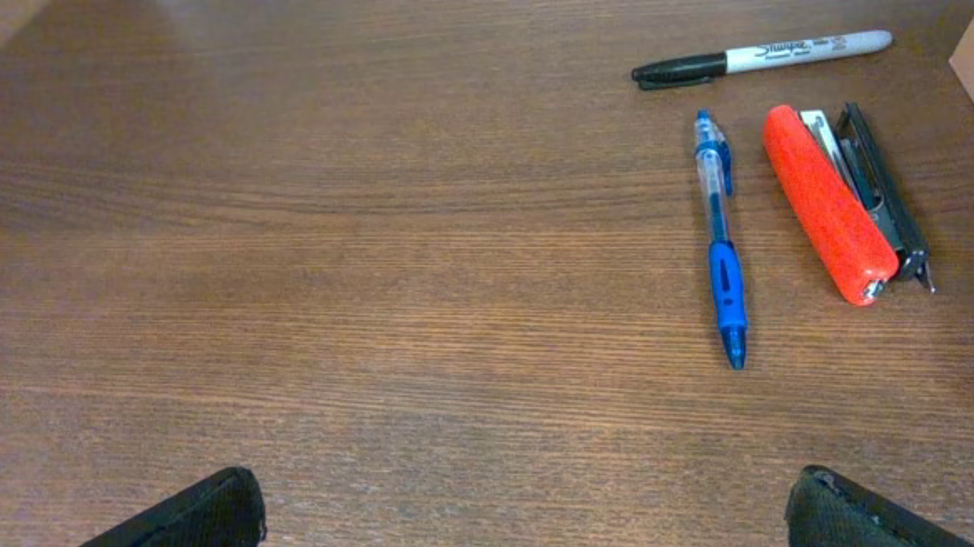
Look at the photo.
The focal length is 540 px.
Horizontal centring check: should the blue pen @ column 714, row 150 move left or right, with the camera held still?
Left.
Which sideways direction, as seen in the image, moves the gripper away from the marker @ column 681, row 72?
Left.
